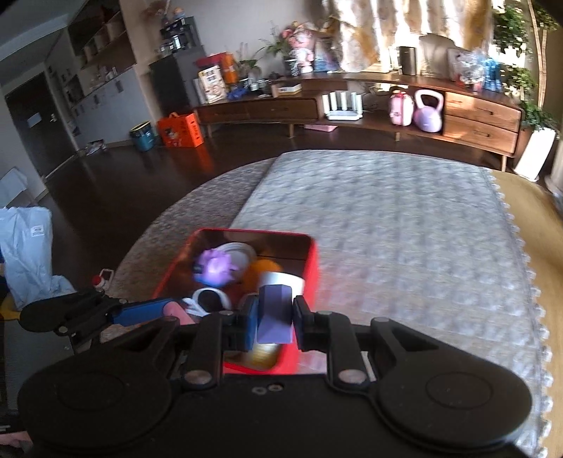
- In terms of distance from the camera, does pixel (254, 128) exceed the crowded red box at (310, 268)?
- yep
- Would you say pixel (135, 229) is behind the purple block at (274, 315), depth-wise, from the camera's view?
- yep
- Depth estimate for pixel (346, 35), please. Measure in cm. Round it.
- Depth: 126 cm.
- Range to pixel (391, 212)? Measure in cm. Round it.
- Estimated at 42 cm.
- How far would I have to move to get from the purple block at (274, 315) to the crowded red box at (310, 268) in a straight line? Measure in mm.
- It comes to 173 mm.
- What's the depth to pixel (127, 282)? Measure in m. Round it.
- It's roughly 0.43 m from the lens.
